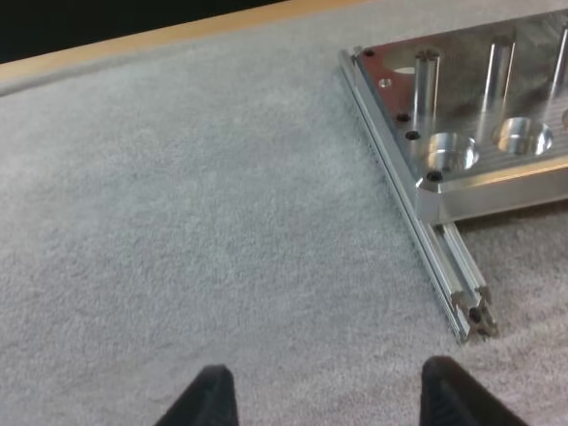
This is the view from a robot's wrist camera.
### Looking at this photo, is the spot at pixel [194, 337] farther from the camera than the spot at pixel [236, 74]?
no

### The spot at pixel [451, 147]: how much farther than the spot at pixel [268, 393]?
That's about 5.4 cm.

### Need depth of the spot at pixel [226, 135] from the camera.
Looks like 54.3 cm.

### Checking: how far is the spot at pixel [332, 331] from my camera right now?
It's about 38.1 cm away.

